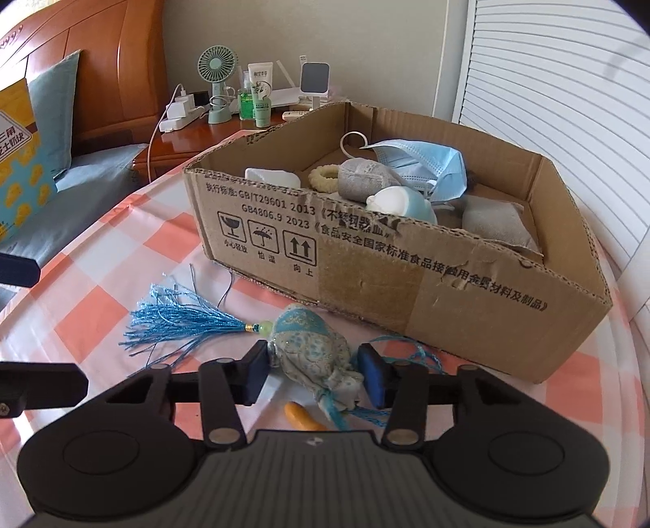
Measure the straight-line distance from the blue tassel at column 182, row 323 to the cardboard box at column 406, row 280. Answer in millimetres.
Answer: The distance is about 138 mm.
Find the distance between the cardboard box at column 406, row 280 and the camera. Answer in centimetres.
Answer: Estimated at 14.1 cm.
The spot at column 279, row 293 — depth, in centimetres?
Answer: It's roughly 19.9 cm from the lens.
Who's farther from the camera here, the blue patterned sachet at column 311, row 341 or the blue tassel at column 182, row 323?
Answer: The blue tassel, I'd say.
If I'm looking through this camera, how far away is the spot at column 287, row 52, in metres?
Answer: Depth: 0.704 m.
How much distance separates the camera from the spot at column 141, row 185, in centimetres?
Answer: That's 58.1 cm.
